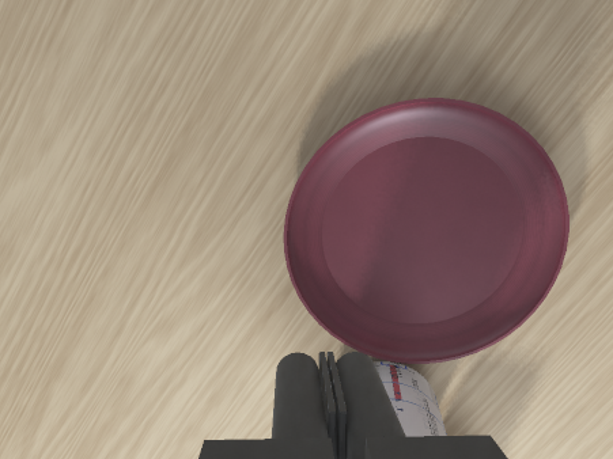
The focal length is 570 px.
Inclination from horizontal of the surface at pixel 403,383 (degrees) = 90
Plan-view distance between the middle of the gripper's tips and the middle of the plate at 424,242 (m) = 0.06
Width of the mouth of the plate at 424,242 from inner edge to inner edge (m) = 0.16
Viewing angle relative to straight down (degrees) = 19
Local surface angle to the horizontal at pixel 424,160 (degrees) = 0
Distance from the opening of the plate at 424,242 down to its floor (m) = 0.01
